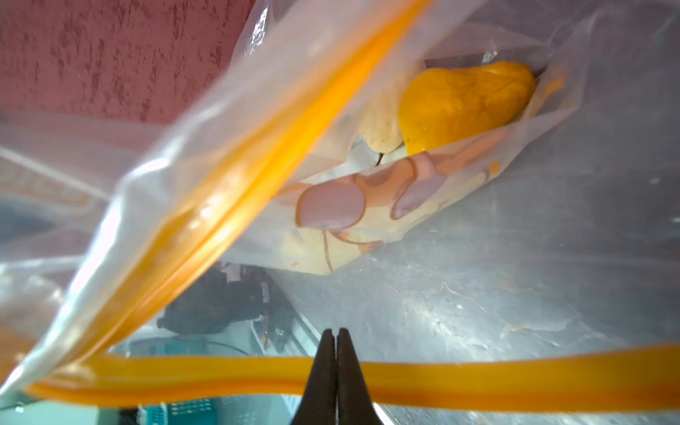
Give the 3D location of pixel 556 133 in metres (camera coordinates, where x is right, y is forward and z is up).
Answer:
(0.145, 0.156, 0.046)

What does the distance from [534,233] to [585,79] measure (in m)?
0.094

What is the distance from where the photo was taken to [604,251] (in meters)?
0.133

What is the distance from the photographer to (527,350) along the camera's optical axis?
0.500ft

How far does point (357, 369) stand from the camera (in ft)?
0.235

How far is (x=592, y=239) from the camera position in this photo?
0.450 feet

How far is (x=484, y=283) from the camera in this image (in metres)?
0.176

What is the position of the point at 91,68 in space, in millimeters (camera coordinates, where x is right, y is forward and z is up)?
(-479, 466, 256)

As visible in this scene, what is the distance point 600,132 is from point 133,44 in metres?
0.731

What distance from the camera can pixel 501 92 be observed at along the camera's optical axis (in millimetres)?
158

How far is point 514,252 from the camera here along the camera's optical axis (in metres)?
0.165

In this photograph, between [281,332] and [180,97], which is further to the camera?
[180,97]

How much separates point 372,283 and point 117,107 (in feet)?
2.026

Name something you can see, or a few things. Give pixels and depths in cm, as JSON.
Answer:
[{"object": "pale pear", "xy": [380, 125], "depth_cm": 22.4}, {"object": "orange fruit", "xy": [464, 103], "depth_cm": 15.6}, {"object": "zip-top bag", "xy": [479, 294], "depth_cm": 17.8}]

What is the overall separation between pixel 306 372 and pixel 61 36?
0.695 meters

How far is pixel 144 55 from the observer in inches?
19.94

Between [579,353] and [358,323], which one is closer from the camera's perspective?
[579,353]
